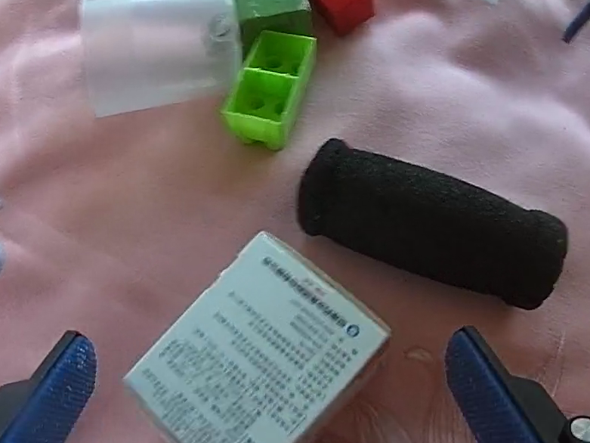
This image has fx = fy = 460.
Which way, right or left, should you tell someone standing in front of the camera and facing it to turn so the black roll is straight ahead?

left

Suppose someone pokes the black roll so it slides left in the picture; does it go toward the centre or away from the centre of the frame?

toward the centre

